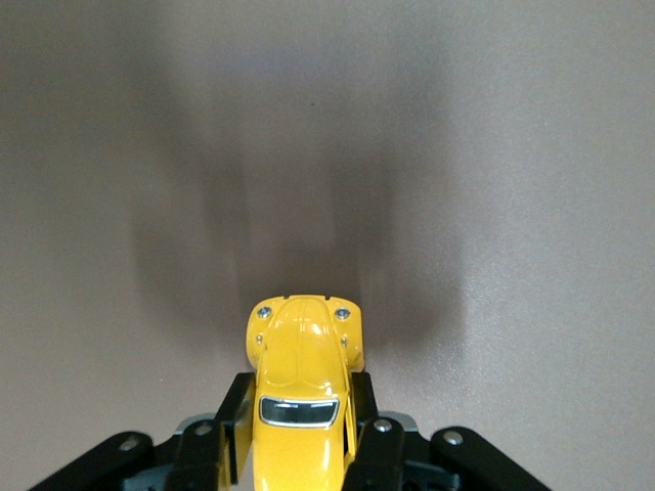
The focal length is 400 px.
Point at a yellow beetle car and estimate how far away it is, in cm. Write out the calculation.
Position in the image: (303, 338)
Edges: (256, 394), (351, 391)
Size in pixels = √((351 − 256)² + (394 − 391)²) = 95 px
Actual size ≈ 3.4 cm
Depth = focal length × actual size / size in pixels = 400 × 3.4 / 95 = 14.3 cm
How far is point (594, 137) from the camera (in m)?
0.14
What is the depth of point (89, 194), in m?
0.17
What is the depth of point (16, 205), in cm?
18.0
